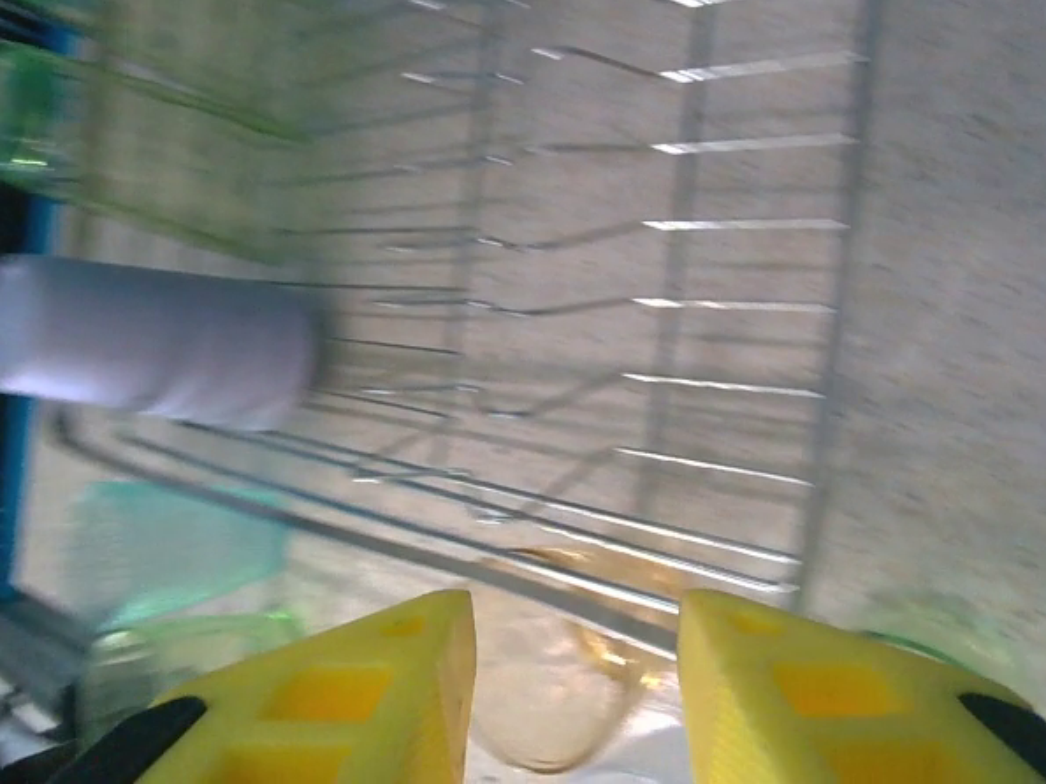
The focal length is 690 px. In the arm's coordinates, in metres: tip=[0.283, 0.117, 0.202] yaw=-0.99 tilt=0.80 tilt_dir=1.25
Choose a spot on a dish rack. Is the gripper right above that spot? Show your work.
Dish rack: pixel (568, 194)
Where the gripper would land: (851, 520)
Offset right in the picture ≈ -0.118 m
Offset up in the picture ≈ 0.150 m
Picture right, in the arm's axes = (cos(yaw), sin(yaw)) = (cos(-0.99), sin(-0.99)) = (0.549, -0.836)
Picture up, in the arm's axes = (-sin(yaw), cos(yaw)) = (0.836, 0.549)
Move = offset right × picture right + offset up × picture up = -0.118 × (0.549, -0.836) + 0.150 × (0.836, 0.549) = (0.061, 0.181) m
New position = tip + move = (0.283, 0.117) + (0.061, 0.181) = (0.344, 0.298) m
Length of the move = √(0.061² + 0.181²) = 0.191 m
Lined up (within 0.02 m)? 0.191 ≥ 0.02, so no
